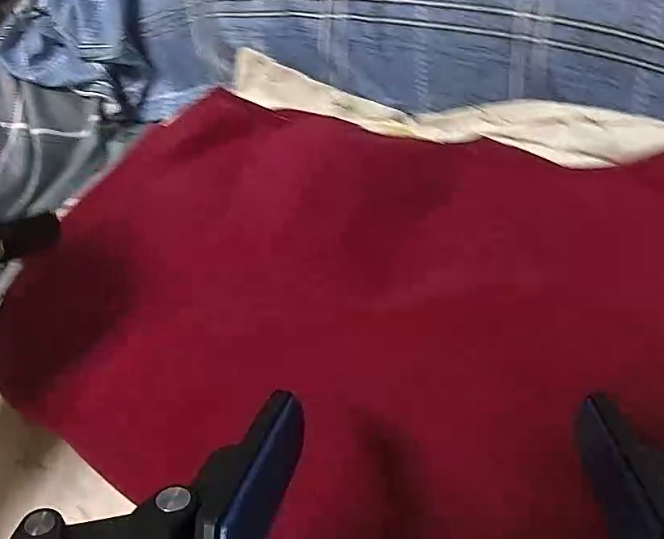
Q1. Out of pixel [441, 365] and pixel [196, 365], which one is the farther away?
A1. pixel [196, 365]

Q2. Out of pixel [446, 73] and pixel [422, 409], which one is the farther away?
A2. pixel [446, 73]

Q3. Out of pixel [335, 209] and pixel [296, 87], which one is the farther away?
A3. pixel [296, 87]

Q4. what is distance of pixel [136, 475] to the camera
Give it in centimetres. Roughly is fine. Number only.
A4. 18

